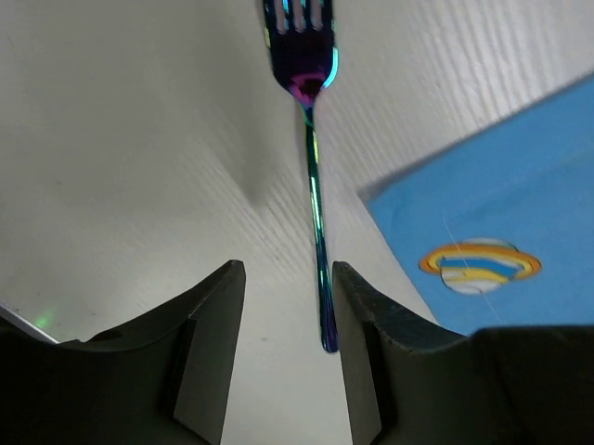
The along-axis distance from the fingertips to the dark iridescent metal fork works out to 1.9 in.
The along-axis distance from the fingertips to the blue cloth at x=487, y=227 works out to 1.0 in.
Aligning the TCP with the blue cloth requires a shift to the right.
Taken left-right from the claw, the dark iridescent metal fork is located 0.3 in to the right.
